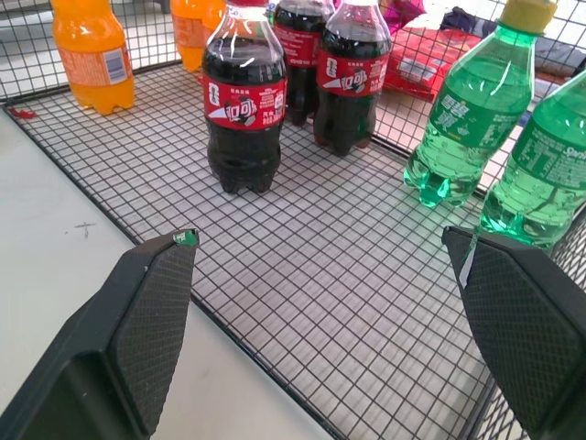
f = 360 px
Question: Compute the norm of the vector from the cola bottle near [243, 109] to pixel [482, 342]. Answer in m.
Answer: Straight line: 0.217 m.

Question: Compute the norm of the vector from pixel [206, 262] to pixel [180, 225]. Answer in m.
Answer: Straight line: 0.044 m.

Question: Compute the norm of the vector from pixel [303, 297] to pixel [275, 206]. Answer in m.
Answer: Straight line: 0.094 m.

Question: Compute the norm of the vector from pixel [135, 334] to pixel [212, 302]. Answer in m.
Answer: Straight line: 0.179 m.

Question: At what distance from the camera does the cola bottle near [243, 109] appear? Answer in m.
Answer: Roughly 0.256 m.

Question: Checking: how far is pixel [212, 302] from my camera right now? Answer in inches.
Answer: 9.3 in.

